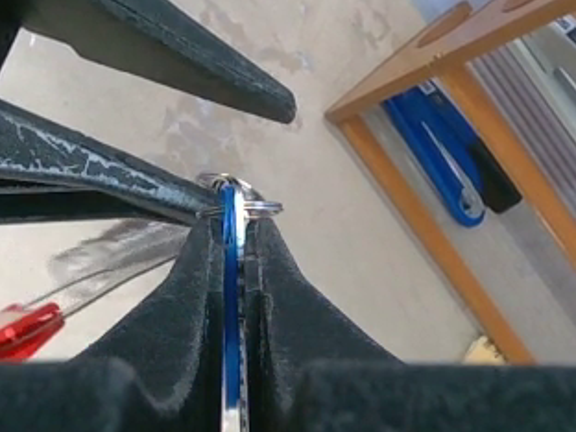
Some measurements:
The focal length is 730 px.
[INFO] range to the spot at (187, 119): 56.9 centimetres.
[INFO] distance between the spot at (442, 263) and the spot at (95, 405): 63.0 centimetres.
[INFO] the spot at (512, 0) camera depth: 49.9 centimetres.
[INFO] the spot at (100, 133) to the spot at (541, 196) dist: 32.1 centimetres.
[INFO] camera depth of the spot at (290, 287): 10.5 centimetres.
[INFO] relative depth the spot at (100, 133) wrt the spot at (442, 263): -11.0 centimetres.
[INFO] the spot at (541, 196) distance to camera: 51.5 centimetres.
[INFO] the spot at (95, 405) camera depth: 3.3 centimetres.
